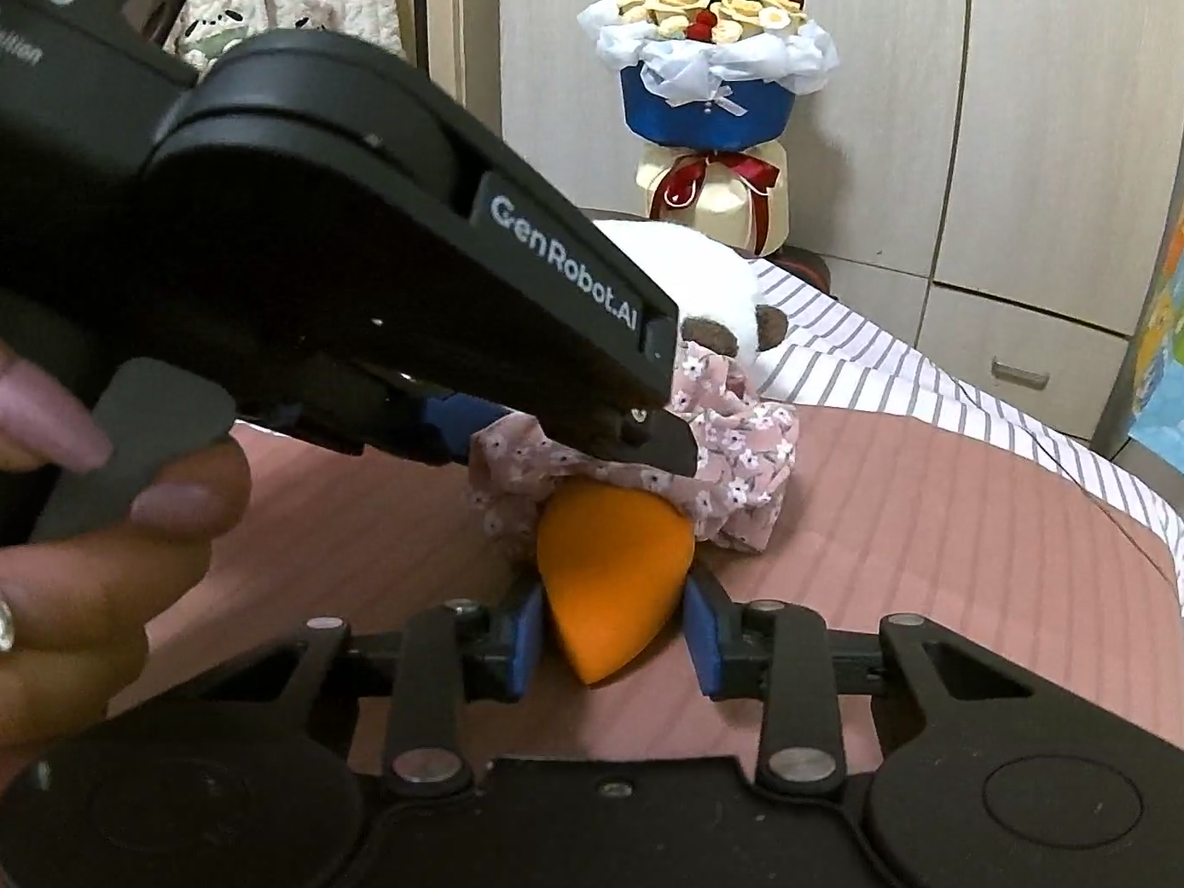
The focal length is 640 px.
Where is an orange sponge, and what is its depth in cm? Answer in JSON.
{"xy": [608, 568], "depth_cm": 13.2}
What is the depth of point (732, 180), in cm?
67.6
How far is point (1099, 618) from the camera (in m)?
0.16
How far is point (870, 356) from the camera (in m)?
0.36
